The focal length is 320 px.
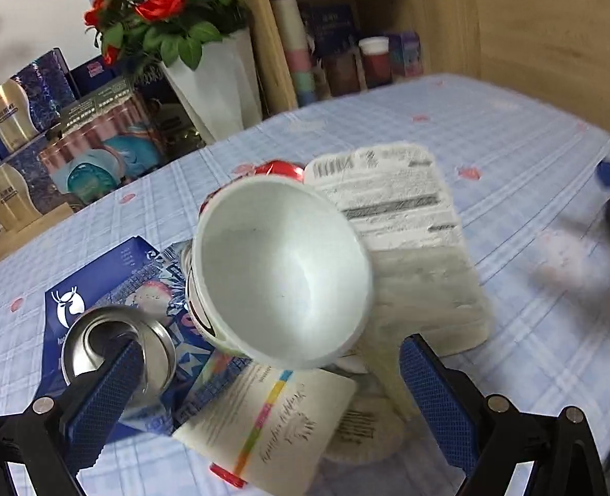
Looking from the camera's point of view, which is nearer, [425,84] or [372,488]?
[372,488]

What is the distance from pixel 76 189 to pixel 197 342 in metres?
0.454

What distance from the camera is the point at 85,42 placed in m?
0.526

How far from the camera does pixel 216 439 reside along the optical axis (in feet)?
0.443

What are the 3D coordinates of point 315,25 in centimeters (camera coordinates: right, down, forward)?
(4.3, -57.1, 67.6)

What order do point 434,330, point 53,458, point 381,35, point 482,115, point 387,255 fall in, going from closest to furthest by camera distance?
point 53,458, point 434,330, point 387,255, point 482,115, point 381,35

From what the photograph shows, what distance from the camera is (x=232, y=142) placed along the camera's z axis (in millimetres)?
472

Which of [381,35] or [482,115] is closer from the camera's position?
[482,115]

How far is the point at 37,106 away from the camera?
44.4cm

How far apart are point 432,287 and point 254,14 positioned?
0.498 metres

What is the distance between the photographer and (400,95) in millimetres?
514

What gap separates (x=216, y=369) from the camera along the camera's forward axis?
15.2cm

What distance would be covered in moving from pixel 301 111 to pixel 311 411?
0.494 meters

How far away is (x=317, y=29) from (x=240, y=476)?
2.904 feet

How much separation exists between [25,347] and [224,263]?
0.960 feet

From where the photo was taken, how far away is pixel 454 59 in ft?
1.943

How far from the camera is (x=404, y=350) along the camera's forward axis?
109mm

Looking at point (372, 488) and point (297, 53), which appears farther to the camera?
point (297, 53)

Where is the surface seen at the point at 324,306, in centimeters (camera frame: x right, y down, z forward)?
(0.9, 2.7, 14.6)

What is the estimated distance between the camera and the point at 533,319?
0.169 meters

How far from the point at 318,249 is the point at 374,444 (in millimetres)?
100

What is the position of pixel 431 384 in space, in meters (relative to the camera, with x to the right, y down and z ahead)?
(0.040, 0.042, 0.087)

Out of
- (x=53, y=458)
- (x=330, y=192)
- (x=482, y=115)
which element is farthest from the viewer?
(x=482, y=115)
